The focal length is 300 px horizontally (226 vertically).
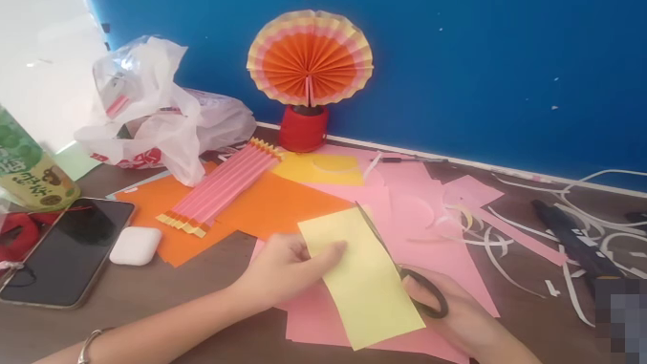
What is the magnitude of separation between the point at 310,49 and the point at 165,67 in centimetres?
15.9

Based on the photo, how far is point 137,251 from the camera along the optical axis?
297 millimetres

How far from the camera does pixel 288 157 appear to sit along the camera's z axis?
18.48 inches

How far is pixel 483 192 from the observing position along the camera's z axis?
0.50 m

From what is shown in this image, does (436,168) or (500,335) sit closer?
(500,335)

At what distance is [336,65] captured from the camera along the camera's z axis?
0.36m

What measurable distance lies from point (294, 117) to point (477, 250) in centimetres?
33.4

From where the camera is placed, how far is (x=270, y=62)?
351mm

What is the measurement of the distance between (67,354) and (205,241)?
0.558ft

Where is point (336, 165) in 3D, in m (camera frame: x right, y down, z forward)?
(0.017, -0.033, 0.478)

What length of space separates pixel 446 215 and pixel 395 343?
23.8 cm

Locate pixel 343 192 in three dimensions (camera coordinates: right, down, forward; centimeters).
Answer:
(2.5, 1.9, 43.7)

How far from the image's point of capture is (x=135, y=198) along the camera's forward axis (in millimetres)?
358

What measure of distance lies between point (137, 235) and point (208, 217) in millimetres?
82

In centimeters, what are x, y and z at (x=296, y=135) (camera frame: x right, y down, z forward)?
(-4.3, -9.3, 46.3)

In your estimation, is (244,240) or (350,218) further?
(244,240)

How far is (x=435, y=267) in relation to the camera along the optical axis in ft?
1.24

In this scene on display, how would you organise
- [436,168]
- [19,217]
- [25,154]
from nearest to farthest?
[25,154], [19,217], [436,168]

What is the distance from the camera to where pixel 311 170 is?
45.8cm

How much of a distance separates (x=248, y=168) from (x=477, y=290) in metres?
0.34

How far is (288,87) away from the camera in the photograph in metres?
0.39

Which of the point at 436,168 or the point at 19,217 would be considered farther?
the point at 436,168

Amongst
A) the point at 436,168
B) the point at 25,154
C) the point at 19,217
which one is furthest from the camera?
the point at 436,168
